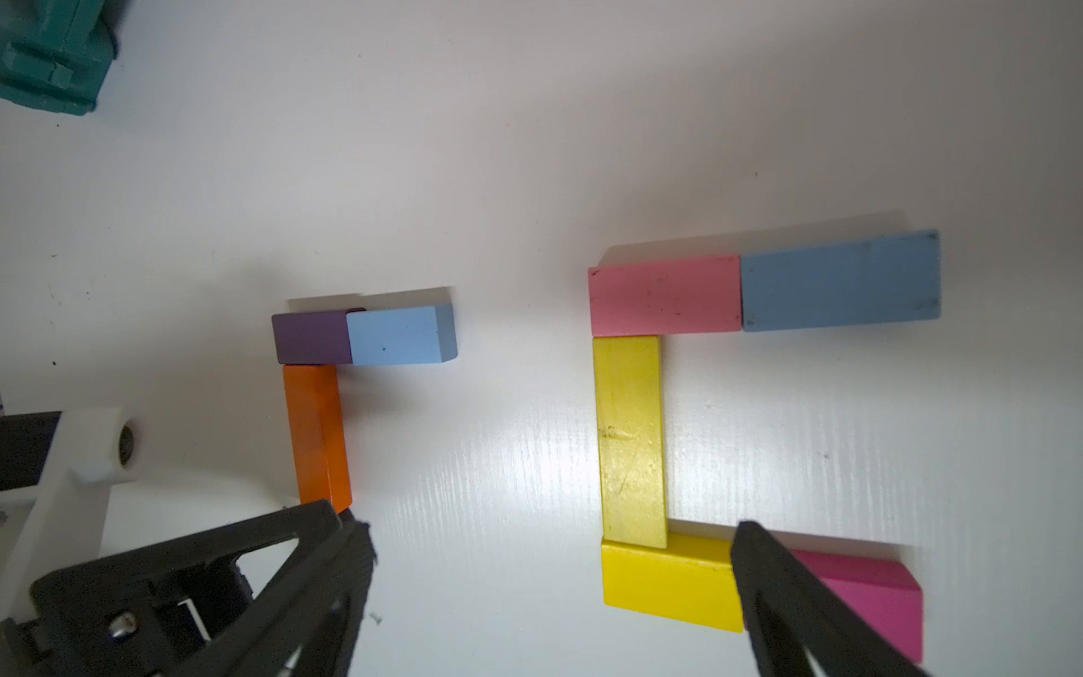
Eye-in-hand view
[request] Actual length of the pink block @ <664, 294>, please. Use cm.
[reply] 6.0 cm
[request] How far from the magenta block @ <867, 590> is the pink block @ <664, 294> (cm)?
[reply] 13.2 cm
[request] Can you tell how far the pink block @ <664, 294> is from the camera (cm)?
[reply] 15.7 cm
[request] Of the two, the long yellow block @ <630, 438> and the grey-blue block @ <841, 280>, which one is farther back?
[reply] the long yellow block
